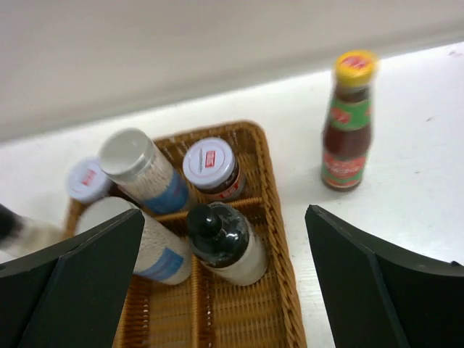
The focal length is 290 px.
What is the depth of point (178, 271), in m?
0.335
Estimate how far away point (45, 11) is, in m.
0.415
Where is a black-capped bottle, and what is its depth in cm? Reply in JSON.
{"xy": [225, 241], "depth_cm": 25.3}
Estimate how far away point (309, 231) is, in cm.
14.1
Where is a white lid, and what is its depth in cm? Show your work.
Pixel: (210, 159)
Edges: (190, 181), (227, 144)
Apparent size = √((227 - 190)² + (181 - 144)²) = 52 px
Physical size ≈ 6.1 cm
Depth = focal length × physical size / apparent size = 290 × 6.1 / 52 = 34.0 cm
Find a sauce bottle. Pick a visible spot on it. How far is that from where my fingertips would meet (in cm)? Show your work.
Where the fingertips would meet: at (223, 213), depth ≈ 14.9 cm
Sauce bottle: at (346, 134), depth ≈ 27.8 cm
Ahead = object depth - fingertip depth = 27.8 - 14.9 = 12.9 cm
Right of the fingertips ≈ 11.6 cm
Down from the fingertips ≈ -6.0 cm
Distance = √(ahead² + right² + down²) = √(12.9² + 11.6² + (-6.0)²) = 18.4 cm
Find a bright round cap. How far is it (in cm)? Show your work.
Pixel: (355, 67)
Edges: (335, 68), (375, 68)
Apparent size = 375 - 335 = 40 px
Physical size ≈ 3.0 cm
Depth = focal length × physical size / apparent size = 290 × 3.0 / 40 = 21.8 cm
